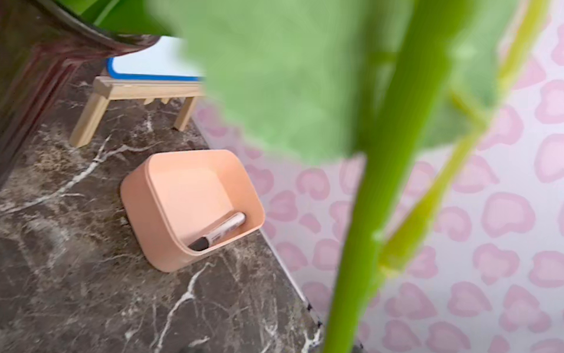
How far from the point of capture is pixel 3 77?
0.181 m

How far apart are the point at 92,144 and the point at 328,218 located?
42.7 centimetres

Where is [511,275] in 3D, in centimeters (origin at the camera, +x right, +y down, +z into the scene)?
(36.7, 14.5, 66.5)

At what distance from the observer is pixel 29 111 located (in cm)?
20.3

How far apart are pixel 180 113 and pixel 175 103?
3.4 cm

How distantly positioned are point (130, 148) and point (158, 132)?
0.068 m

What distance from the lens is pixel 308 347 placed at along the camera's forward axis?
598mm

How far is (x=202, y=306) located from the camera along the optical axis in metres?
0.454

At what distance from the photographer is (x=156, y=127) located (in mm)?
526

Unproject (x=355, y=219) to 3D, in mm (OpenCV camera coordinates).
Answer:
(12, 7, 70)

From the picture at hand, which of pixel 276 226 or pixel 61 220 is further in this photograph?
pixel 276 226

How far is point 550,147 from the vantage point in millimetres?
600

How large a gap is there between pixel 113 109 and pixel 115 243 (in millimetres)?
165

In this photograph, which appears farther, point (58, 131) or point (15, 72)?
point (58, 131)

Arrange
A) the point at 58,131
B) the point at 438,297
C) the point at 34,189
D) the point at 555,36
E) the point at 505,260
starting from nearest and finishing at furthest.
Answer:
the point at 34,189, the point at 58,131, the point at 555,36, the point at 505,260, the point at 438,297

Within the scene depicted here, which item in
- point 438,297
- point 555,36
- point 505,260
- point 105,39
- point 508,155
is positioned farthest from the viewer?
point 438,297

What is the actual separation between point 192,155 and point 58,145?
0.161 meters

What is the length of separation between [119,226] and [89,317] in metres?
0.091

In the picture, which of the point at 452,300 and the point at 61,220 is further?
the point at 452,300

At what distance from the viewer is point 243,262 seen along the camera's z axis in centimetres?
56.0

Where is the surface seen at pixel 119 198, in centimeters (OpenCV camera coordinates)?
(-17.3, 2.0, 41.8)

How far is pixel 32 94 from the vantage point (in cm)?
19.2

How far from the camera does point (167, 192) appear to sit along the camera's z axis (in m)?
0.478
